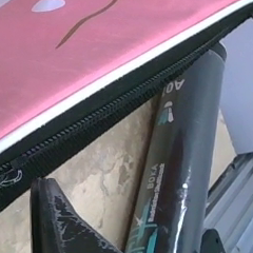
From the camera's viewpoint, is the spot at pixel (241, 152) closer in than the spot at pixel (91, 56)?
no

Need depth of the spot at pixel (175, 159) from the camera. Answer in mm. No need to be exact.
Estimated at 468 mm.

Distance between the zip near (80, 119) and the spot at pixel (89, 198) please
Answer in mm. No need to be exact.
Just about 275 mm.

